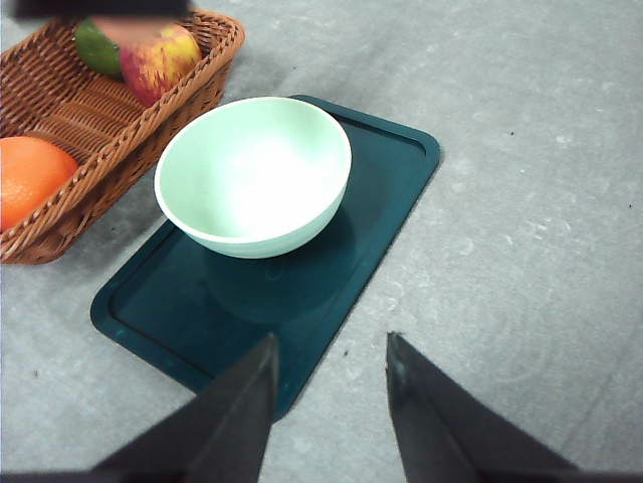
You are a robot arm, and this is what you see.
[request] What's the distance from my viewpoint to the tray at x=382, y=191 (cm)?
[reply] Maybe 35.9 centimetres.
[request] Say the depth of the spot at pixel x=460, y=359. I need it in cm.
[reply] The depth is 28.2 centimetres.
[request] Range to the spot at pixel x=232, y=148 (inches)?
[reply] About 13.6 inches.
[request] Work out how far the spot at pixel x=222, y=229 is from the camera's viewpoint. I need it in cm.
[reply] Close to 33.1 centimetres.
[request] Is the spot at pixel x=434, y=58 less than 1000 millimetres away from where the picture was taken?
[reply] yep
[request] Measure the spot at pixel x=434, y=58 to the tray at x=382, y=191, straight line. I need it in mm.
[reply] 180 millimetres or so.
